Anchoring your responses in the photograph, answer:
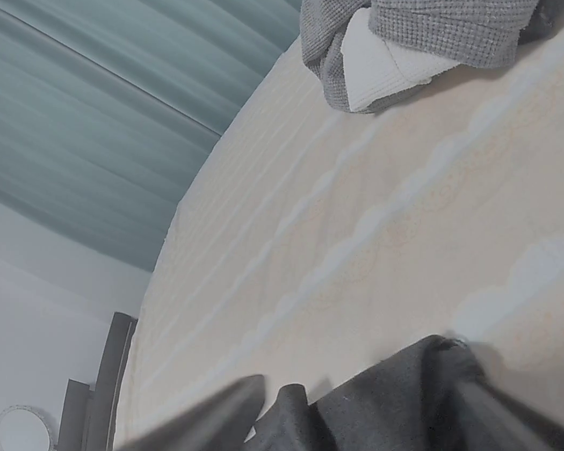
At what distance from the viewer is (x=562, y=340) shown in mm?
52

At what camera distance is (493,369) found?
0.068m

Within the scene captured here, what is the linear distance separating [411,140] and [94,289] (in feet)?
8.736

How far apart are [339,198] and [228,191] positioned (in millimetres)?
363

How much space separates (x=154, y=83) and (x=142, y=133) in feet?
1.060

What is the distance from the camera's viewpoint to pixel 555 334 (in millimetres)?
54

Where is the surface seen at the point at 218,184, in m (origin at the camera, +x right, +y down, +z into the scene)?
(-0.150, -0.095, 0.659)

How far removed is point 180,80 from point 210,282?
1.375 m

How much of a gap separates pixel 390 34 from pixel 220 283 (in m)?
0.296

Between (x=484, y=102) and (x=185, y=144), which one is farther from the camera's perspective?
(x=185, y=144)

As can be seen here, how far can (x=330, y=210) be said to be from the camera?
0.192m

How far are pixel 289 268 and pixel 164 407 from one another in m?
0.335

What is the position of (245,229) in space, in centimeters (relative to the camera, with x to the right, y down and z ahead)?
(-4.2, 0.5, 33.2)

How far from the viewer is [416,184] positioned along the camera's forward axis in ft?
0.436

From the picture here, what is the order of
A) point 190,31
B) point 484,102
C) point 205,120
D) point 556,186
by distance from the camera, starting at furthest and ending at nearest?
1. point 205,120
2. point 190,31
3. point 484,102
4. point 556,186

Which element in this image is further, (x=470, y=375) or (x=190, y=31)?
(x=190, y=31)

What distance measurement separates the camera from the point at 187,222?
861 millimetres

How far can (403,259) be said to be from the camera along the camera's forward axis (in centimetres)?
12.0

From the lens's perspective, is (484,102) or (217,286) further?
(217,286)

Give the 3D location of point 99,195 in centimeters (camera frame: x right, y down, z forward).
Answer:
(-133.3, -21.5, 191.3)

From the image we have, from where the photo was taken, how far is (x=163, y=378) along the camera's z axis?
1.374 ft

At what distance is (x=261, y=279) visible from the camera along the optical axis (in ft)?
0.781

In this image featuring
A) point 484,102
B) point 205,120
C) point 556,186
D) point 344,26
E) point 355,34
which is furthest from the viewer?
point 205,120
